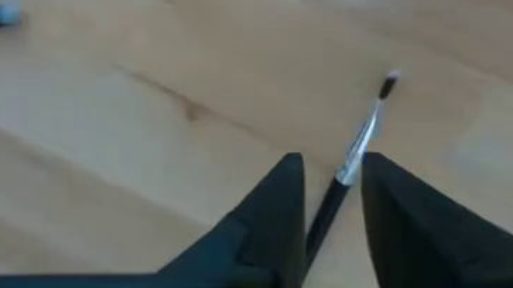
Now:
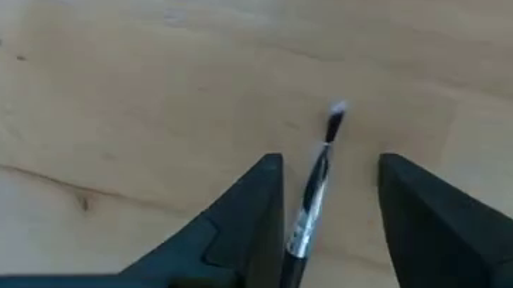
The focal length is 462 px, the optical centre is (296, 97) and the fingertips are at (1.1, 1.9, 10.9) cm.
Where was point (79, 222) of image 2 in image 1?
[185, 130]
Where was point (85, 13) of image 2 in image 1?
out of view
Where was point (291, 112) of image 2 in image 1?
[359, 72]
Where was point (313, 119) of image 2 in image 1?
[374, 80]
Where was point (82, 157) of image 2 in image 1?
[197, 80]
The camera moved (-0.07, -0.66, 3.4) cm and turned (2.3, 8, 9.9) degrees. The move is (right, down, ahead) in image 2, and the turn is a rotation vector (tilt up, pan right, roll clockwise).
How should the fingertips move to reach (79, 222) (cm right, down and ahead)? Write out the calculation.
Match in image 1: (185, 130)
Lens distortion: small
With the camera's turn undone = (185, 130) rotated by (-2.3, -8, -9.9) degrees = (123, 176)
Shift in y = 176 − 222 = -46 px
Pixels from centre = 176 − 97 = 79 px
Depth = (focal length × move down − pixels from centre × move ahead) ÷ shift = (462 × (-0.66) − 79 × 3.4) ÷ (-46) = (-304.92 − 268.6) ÷ (-46) = -573.52 ÷ (-46) = 12.5 cm
Right of the camera = (x − centre x) × depth ÷ focal length = (79 − 296) × 12.5 ÷ 462 = -5.9 cm
Down from the camera = (y − centre y) × depth ÷ focal length = (222 − 97) × 12.5 ÷ 462 = 3.4 cm
From the fingertips = (right, down, depth) − fingertips = (-5.9, 3.4, 12.5) − (1.1, 1.9, 10.9) = (-7.0, 1.5, 1.6) cm
Between the fingers? no
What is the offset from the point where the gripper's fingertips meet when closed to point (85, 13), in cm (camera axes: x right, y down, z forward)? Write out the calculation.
Match in image 1: out of view, so can't triangulate
Depth ≈ 10.3 cm
Right of the camera = (x − centre x) × depth ÷ focal length = (85 − 296) × 10.3 ÷ 462 = -4.7 cm
Down from the camera = (y − centre y) × depth ÷ focal length = (13 − 97) × 10.3 ÷ 462 = -1.9 cm
From the fingertips = (right, down, depth) − fingertips = (-4.7, -1.9, 10.3) − (1.1, 1.9, 10.9) = (-5.8, -3.8, -0.6) cm
Between the fingers? no
